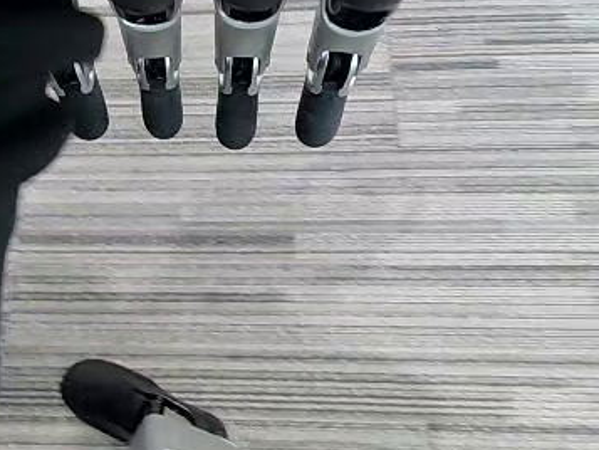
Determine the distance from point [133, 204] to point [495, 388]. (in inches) 17.4 in
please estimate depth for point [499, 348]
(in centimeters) 60.6 cm
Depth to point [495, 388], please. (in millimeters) 590 mm
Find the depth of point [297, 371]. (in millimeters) 566 mm
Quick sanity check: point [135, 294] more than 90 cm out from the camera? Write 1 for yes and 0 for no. 0
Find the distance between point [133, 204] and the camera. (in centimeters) 60.9 cm
